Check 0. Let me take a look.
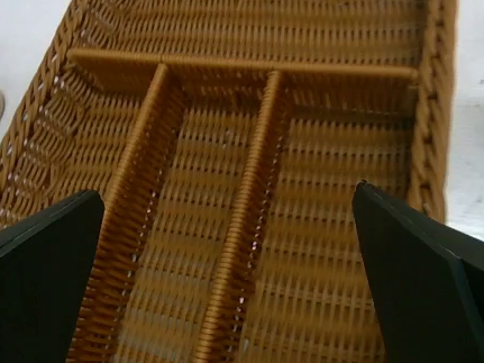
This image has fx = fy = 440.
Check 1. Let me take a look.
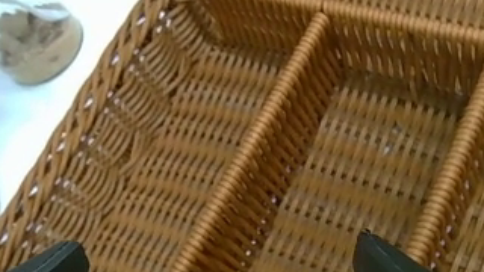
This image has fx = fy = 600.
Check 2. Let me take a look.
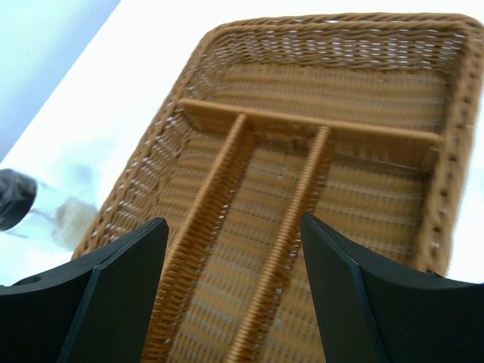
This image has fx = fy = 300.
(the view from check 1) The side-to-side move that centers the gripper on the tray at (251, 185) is 1.2 cm to the right.
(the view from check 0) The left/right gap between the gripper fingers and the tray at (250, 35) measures 1.5 cm to the right.
